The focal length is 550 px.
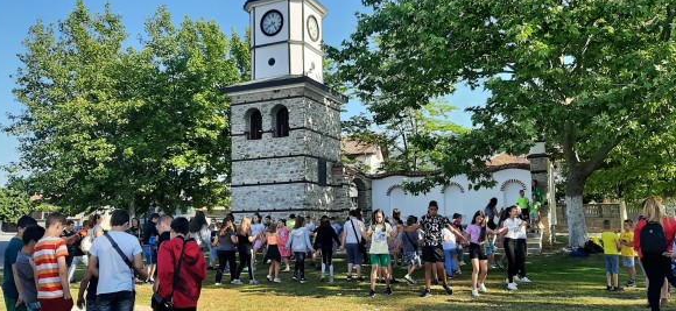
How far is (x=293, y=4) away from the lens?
2427 centimetres

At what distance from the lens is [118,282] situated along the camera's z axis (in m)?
5.85

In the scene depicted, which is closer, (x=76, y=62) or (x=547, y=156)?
(x=547, y=156)

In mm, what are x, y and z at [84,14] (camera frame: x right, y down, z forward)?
(-13505, -7513, 29026)

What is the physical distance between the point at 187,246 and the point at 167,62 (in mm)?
23743

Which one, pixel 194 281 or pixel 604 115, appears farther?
pixel 604 115

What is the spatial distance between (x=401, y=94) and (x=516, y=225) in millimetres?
8224

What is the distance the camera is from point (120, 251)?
5883 millimetres

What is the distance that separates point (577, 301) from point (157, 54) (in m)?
24.4

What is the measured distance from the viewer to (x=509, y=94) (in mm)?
13890

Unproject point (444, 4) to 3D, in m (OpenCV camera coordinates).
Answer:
(2.83, -4.02, 14.46)

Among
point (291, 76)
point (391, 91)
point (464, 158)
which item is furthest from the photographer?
point (291, 76)

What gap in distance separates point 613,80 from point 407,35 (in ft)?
18.5

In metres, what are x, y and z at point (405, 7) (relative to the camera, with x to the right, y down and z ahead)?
(1.82, -4.03, 14.85)

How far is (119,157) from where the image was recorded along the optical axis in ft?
87.6

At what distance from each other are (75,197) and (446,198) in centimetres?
1787

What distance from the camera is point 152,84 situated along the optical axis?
89.1 ft

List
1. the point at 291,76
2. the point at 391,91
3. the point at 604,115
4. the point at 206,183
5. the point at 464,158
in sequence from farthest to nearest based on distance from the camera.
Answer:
the point at 206,183
the point at 291,76
the point at 391,91
the point at 464,158
the point at 604,115

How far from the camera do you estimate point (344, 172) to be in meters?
25.5

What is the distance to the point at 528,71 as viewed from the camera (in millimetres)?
13492

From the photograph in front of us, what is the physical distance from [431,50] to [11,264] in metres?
11.2

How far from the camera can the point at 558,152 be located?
88.9 ft
